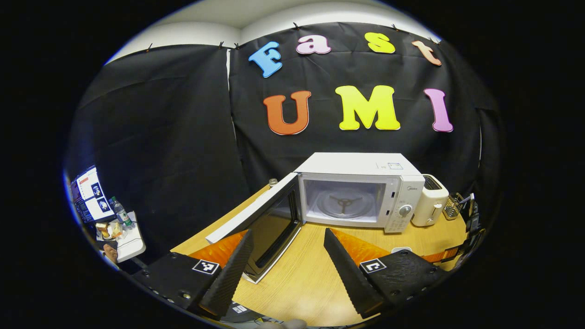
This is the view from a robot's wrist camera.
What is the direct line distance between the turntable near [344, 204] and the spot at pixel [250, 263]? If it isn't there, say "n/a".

41.3 cm.

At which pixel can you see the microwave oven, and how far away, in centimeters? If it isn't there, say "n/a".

[362, 190], 59.9 cm

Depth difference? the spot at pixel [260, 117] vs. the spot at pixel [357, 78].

24.0 cm.

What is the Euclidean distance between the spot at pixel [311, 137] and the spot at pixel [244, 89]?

58.8 cm.

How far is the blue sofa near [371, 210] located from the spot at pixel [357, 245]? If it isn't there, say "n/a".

n/a

